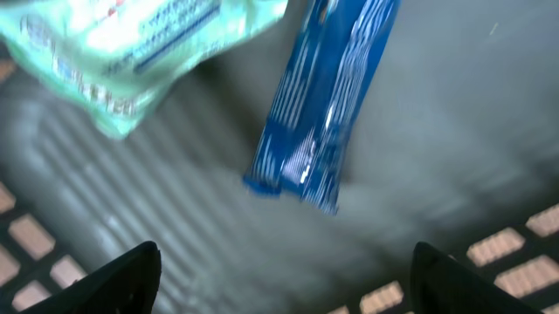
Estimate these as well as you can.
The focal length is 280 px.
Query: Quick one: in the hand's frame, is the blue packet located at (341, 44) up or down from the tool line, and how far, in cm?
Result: up 6.2 cm
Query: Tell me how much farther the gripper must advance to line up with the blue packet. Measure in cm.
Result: 7.2 cm
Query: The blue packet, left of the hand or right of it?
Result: right
